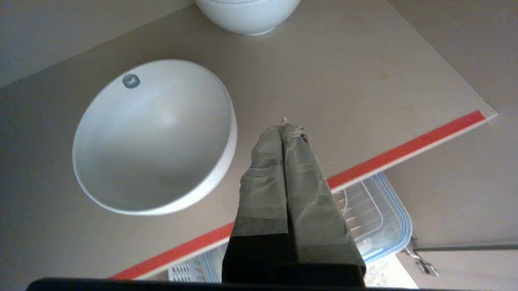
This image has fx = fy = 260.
- In this image, is the dish at (153, 137) narrower than 200 millimeters? (yes/no)
- yes
- Tell me how far into the scene the dish at (153, 137) sits, measured from the camera.
- 221 millimeters
